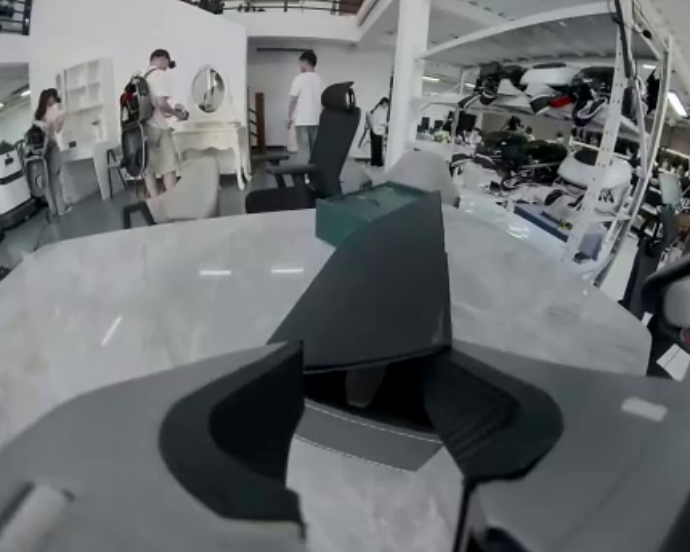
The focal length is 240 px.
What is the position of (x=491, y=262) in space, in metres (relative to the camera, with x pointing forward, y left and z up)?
(0.437, -0.293, 0.018)

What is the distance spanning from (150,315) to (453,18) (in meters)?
4.021

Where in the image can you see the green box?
[376,211]

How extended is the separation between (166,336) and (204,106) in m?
3.493

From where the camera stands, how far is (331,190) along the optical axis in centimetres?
135.2

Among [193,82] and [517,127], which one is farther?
[193,82]

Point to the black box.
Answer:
[376,275]

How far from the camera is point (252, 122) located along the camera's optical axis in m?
3.899

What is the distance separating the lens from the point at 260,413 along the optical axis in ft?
0.244

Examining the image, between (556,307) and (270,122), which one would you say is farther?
(270,122)

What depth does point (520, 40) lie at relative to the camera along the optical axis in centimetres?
77.8

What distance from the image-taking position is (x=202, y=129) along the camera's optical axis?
7.668 feet

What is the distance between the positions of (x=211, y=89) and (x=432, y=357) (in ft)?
12.166

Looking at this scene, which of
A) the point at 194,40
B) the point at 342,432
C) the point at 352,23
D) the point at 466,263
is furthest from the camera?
the point at 352,23

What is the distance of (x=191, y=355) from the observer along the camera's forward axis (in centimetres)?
26.3

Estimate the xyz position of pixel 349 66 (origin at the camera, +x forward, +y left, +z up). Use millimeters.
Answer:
(3897, -6, 4351)

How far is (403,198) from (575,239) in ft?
2.732

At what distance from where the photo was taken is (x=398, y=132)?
218.0 cm

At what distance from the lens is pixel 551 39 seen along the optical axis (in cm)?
62.8
